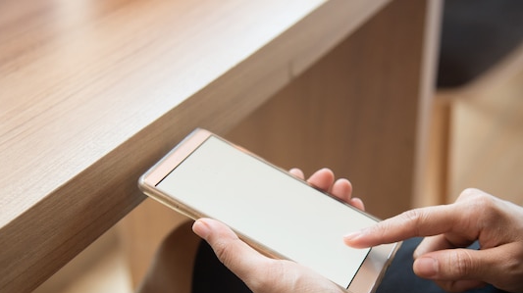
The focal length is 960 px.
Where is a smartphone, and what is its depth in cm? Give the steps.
Location: (268, 211)
Edges: (164, 158), (384, 269)
Apparent size = √((384 - 164)² + (269 - 158)²) = 246 px
Actual size ≈ 14.0 cm
Depth = focal length · actual size / apparent size = 960 · 14.0 / 246 = 54.6 cm
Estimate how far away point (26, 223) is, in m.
0.447
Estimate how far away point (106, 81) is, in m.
0.538
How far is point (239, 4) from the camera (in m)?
0.639
